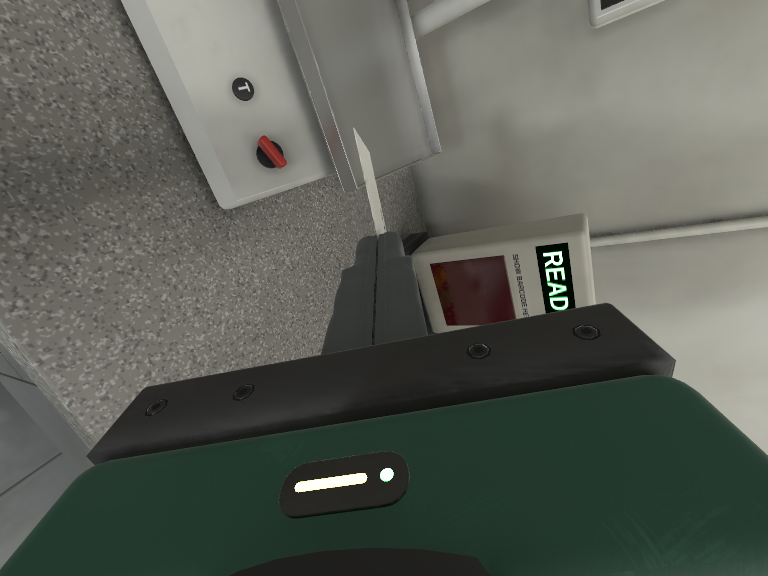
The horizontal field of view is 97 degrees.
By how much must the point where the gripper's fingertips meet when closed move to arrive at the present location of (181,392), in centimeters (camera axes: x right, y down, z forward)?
(-4.6, 4.2, -10.7)

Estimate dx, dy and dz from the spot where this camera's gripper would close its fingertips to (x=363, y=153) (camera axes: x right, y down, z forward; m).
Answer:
(-0.011, -0.056, 0.002)

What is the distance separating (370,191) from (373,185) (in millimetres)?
32

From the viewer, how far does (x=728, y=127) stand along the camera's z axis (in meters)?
0.457

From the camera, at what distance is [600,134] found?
0.524 metres

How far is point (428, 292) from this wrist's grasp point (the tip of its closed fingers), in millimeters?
413

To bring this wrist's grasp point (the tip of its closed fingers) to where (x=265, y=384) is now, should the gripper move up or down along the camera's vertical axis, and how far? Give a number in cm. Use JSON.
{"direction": "down", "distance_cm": 3.9}

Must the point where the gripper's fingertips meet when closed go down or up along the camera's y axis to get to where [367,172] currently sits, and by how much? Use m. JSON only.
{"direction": "up", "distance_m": 0.046}

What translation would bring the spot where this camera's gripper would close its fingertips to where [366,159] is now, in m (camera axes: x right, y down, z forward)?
(-0.010, -0.057, 0.015)

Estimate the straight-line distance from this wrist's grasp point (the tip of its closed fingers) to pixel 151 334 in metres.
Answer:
0.223

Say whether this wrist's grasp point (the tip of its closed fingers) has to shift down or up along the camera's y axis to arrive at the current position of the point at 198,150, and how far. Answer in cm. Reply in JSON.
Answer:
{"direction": "up", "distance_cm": 10.5}

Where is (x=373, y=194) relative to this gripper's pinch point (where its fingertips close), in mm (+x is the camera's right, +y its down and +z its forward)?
(-6, -37, 14)

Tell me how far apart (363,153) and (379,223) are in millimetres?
39

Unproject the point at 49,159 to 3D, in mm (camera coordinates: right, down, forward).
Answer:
(-233, -90, 237)

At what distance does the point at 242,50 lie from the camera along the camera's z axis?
29.4 centimetres

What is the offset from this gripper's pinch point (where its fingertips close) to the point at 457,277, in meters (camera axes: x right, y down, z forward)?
(0.119, 0.001, 0.362)

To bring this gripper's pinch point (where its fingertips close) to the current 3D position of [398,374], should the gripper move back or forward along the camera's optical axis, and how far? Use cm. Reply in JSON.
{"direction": "back", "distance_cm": 11.7}

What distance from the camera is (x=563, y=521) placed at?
0.039 metres

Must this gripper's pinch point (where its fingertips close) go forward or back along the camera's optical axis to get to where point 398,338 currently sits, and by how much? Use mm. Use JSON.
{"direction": "back", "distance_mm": 90}
